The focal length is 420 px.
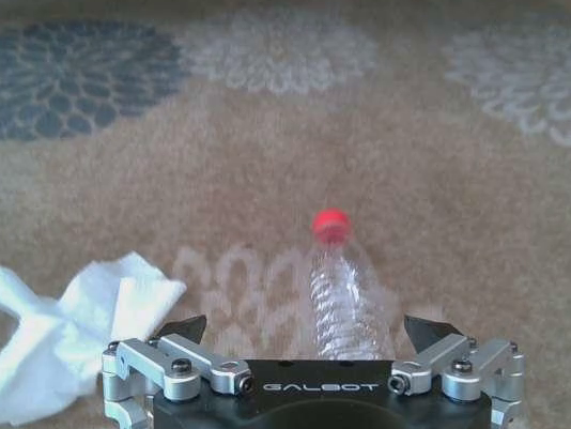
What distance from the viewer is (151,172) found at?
46.1 centimetres

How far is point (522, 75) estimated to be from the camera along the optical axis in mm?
666

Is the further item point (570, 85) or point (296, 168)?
point (570, 85)

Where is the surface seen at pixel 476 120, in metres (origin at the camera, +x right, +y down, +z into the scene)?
(0.257, -0.127, 0.564)

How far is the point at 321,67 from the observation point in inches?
25.72

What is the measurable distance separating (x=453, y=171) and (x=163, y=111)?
37.0 cm

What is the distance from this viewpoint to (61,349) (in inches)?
10.59

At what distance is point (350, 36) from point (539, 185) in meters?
0.42

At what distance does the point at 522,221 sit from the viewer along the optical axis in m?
0.43

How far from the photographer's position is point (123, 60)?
64.9 cm

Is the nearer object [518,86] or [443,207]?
[443,207]

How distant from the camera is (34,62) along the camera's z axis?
63.2 cm

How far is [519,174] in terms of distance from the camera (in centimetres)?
48.5

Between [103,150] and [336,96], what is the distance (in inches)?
12.44

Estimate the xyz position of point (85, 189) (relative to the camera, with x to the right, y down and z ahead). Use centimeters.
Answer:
(-21.0, -2.6, 43.7)

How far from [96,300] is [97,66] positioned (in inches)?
17.70

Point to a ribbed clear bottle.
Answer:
(342, 300)

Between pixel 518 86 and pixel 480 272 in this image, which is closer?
pixel 480 272
